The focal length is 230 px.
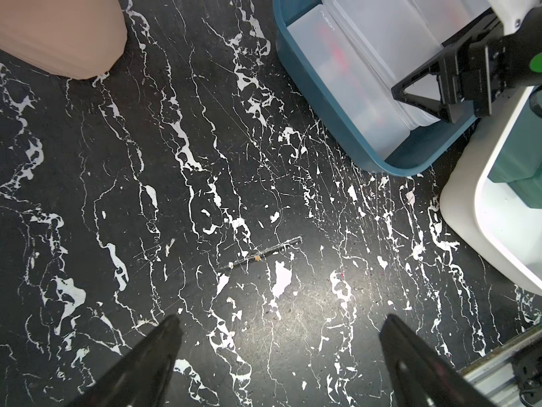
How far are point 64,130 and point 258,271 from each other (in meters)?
0.263

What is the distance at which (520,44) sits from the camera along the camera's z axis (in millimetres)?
165

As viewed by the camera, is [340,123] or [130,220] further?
[130,220]

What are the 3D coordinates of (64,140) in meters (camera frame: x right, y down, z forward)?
(-0.227, -0.066, 0.262)

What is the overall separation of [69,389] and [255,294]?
214mm

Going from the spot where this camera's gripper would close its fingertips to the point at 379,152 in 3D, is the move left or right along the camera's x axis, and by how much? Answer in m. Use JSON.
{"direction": "right", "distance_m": 0.129}

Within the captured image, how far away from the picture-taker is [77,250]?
26.3cm

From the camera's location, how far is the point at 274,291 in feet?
0.951

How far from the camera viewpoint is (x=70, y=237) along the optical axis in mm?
262

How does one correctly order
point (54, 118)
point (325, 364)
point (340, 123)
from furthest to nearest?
point (325, 364) > point (54, 118) > point (340, 123)

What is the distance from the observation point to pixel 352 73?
0.276 m

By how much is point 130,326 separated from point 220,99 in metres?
0.268

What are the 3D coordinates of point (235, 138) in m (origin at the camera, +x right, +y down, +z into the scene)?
(-0.043, -0.076, 0.286)

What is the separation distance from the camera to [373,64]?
0.274 metres

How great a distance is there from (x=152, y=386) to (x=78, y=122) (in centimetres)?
29.5

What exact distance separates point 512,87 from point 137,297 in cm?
41.8

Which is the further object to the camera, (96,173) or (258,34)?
(258,34)

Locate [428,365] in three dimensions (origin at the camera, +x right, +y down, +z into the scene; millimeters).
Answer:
(48, 46, 67)

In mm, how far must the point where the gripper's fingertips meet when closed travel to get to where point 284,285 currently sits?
202

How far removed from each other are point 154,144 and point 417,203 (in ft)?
1.174

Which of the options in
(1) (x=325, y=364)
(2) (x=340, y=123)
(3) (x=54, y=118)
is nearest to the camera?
(2) (x=340, y=123)

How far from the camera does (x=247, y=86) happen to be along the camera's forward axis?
11.35 inches

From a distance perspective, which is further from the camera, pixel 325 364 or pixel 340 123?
pixel 325 364

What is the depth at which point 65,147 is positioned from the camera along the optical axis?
26.2 centimetres

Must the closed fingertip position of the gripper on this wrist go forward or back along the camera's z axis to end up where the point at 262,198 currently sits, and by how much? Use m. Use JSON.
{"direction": "forward", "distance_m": 0.193}

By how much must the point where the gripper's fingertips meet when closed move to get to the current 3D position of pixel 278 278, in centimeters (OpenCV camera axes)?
(0.4, 4.1, 19.5)

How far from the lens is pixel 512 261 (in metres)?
0.255
